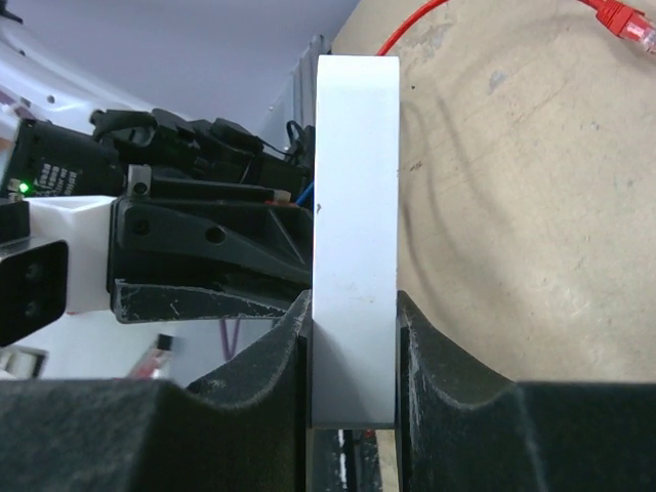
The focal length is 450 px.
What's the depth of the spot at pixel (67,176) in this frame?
0.266 m
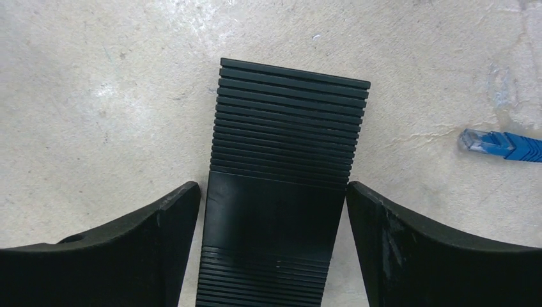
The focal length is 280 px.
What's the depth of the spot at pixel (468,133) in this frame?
0.147 m
